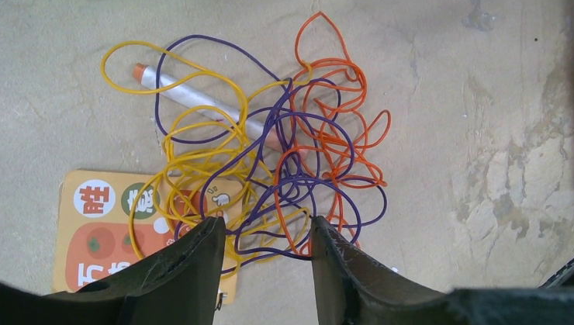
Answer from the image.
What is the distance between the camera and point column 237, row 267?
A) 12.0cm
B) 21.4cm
B) 21.4cm
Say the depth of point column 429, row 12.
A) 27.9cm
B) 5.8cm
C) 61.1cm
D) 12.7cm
A) 27.9cm
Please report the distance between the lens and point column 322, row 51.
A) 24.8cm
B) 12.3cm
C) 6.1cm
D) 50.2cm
A) 24.8cm
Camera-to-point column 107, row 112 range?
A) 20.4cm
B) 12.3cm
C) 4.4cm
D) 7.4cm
A) 20.4cm
